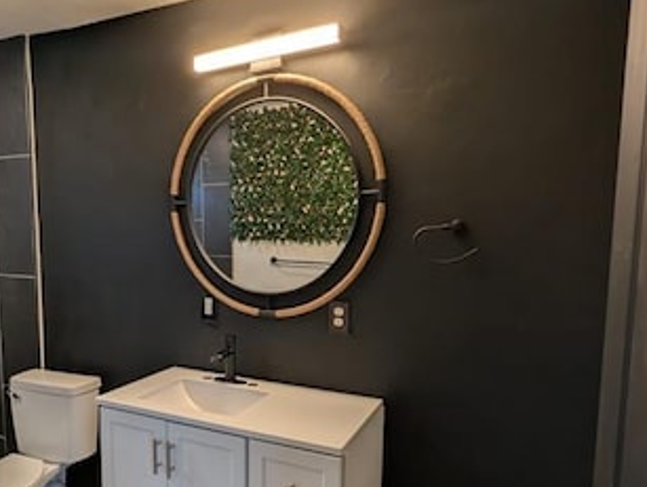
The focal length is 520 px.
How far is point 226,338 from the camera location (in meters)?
2.06

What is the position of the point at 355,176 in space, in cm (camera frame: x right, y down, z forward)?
(9, -23, 188)

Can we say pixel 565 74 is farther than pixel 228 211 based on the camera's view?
No

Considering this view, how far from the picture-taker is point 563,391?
5.48 ft

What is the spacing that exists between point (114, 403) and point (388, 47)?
1.53 meters

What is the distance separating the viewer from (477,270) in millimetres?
1762

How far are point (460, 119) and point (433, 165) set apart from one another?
16cm

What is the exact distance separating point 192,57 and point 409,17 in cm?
84

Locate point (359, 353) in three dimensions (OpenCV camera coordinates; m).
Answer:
(0.11, 0.40, 1.89)

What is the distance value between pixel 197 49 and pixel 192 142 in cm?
36

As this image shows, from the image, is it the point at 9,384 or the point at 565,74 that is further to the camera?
the point at 9,384

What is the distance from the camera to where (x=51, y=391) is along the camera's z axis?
2176 mm

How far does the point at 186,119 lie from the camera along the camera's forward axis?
2121 millimetres

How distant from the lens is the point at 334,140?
191 cm

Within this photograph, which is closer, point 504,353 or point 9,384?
point 504,353

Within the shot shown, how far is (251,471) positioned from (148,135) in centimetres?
142

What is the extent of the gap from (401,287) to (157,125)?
1208mm

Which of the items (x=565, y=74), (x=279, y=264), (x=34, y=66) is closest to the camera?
(x=565, y=74)

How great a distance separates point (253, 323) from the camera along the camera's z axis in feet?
6.68

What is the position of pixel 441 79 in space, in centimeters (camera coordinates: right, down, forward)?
(36, -52, 179)

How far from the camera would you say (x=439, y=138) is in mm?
1799

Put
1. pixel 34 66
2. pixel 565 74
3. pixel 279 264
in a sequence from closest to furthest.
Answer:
pixel 565 74 < pixel 279 264 < pixel 34 66

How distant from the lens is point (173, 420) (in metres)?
1.63
